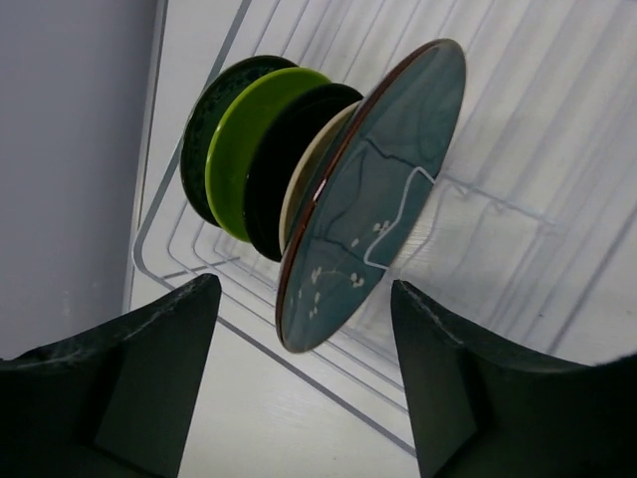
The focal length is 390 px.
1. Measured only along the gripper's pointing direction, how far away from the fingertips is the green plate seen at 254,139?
15.0 centimetres
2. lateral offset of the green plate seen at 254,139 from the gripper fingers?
left: 4.1 centimetres
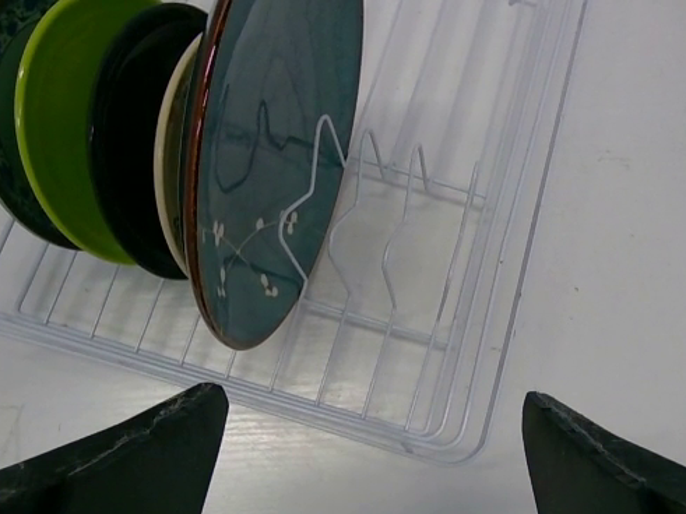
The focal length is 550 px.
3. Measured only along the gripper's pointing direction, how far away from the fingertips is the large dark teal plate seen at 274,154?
15.1 centimetres
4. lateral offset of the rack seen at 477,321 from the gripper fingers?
right: 6.5 centimetres
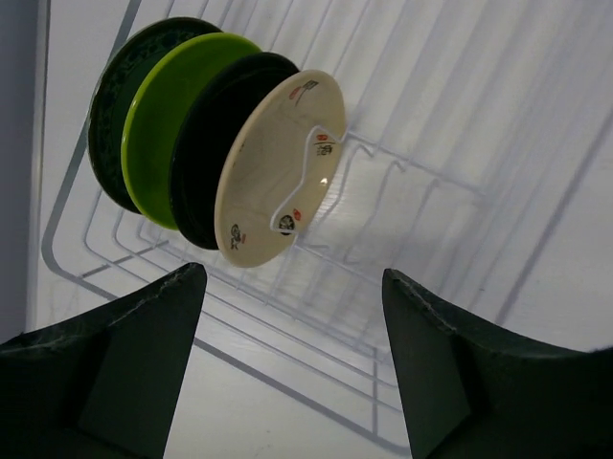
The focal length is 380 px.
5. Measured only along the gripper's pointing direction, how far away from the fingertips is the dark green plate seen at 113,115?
12.7 centimetres
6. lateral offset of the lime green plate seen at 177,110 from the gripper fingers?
left: 7.8 centimetres
